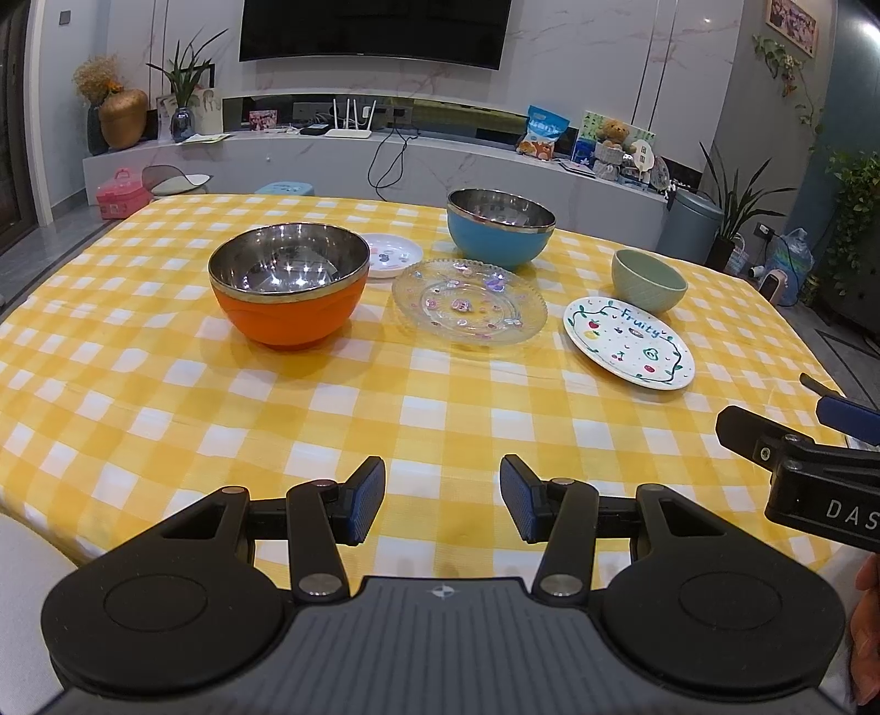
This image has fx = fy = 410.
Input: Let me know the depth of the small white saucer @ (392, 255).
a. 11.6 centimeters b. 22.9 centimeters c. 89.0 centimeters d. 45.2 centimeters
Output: d
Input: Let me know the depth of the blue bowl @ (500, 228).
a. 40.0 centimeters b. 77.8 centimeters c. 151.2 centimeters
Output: a
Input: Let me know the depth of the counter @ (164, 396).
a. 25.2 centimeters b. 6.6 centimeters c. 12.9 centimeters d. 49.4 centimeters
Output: a
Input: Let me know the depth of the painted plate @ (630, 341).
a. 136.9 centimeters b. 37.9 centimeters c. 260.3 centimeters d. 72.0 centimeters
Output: b
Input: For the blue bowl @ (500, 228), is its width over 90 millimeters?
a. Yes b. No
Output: a
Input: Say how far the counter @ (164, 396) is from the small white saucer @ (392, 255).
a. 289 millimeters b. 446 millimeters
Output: a
